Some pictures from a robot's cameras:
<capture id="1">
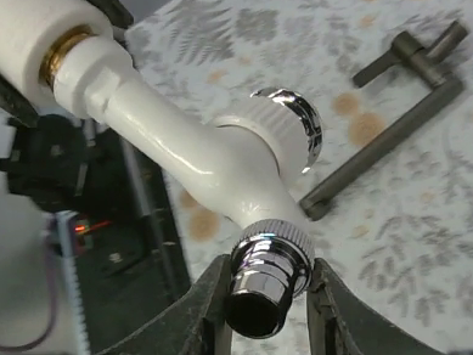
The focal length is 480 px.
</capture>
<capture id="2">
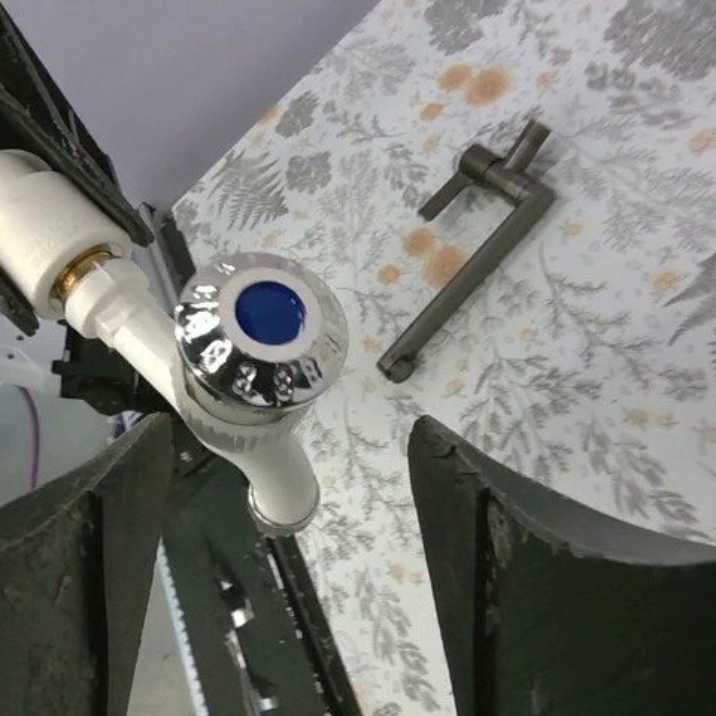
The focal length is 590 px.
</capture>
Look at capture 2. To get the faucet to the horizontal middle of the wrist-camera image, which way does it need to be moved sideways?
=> Left.
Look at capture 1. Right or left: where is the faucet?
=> Left.
